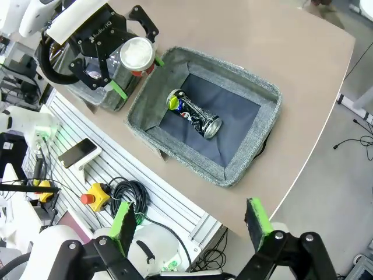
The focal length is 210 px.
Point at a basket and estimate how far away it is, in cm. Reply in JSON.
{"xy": [250, 158], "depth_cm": 37.1}
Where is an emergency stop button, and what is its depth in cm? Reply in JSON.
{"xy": [92, 198], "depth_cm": 66.2}
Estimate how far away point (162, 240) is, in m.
0.548
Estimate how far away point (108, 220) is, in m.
0.710
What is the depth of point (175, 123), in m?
0.514
